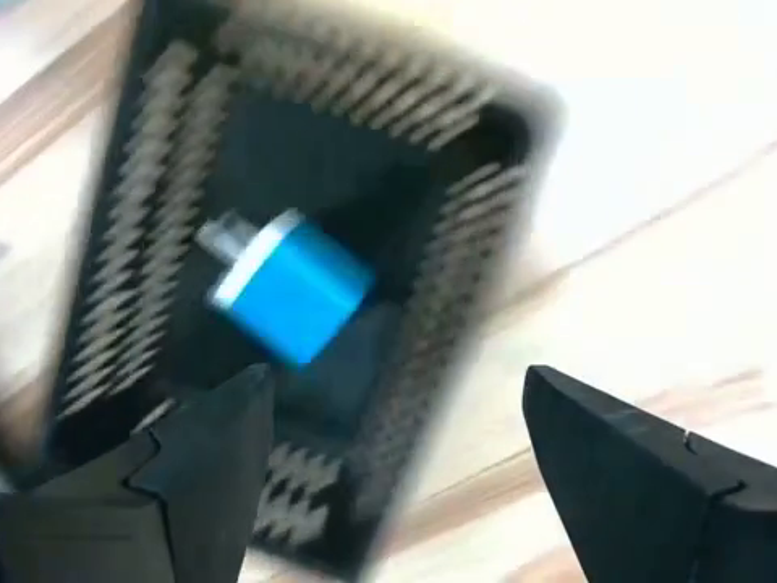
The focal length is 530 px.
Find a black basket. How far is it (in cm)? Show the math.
Position in the image: (287, 114)
Edge pixels: (92, 217), (464, 338)
Apparent size = sqrt((464 - 92)**2 + (338 - 217)**2) = 391 px
Physical size ~ 14.2 cm
Depth = focal length * physical size / apparent size = 530 * 14.2 / 391 = 19.2 cm
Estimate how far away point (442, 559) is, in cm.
21.5
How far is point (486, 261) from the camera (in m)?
0.190
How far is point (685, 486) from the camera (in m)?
0.062
